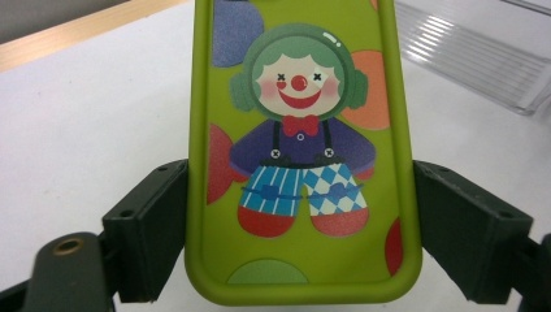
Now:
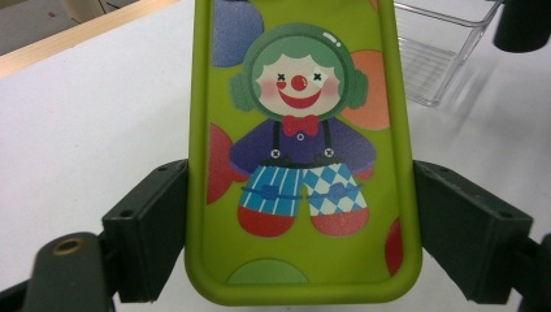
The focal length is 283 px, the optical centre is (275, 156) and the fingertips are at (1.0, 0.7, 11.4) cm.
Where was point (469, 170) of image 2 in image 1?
out of view
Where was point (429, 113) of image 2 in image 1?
[522, 122]
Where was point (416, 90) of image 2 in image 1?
[509, 96]
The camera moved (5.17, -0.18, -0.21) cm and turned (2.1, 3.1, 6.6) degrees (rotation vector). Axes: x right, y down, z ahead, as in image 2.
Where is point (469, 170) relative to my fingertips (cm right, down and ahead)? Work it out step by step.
Match in image 1: out of view, so can't triangulate
Depth by eye ~ 21.1 cm
Right of the camera = (x - centre x) * depth / focal length = (469 - 275) * 21.1 / 283 = 14.5 cm
Down from the camera = (y - centre y) * depth / focal length = (170 - 156) * 21.1 / 283 = 1.0 cm
From the fingertips = (right, down, depth) - fingertips = (14.5, 1.0, 21.1) - (1.0, 0.7, 11.4) = (13.5, 0.3, 9.7) cm
Between the fingers? no
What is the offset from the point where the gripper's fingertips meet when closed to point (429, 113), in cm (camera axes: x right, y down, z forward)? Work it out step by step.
Match in image 1: (522, 122)
Lens distortion: small
Without the rotation = (522, 122) rotated by (-2.1, -3.1, -6.6) degrees = (490, 108)
Shift in x = 490 - 429 = 61 px
Pixels from centre = 490 - 275 = 215 px
Depth = (focal length * move right - pixels from centre * move ahead) / shift = (283 * 5.17 - 215 * (-0.21)) / 61 = (1463.11 - (-45.15)) / 61 = 1508.26 / 61 = 24.7 cm
Right of the camera = (x - centre x) * depth / focal length = (429 - 275) * 24.7 / 283 = 13.4 cm
Down from the camera = (y - centre y) * depth / focal length = (113 - 156) * 24.7 / 283 = -3.8 cm
From the fingertips = (right, down, depth) - fingertips = (13.4, -3.8, 24.7) - (1.0, 0.7, 11.4) = (12.4, -4.5, 13.3) cm
Between the fingers? no
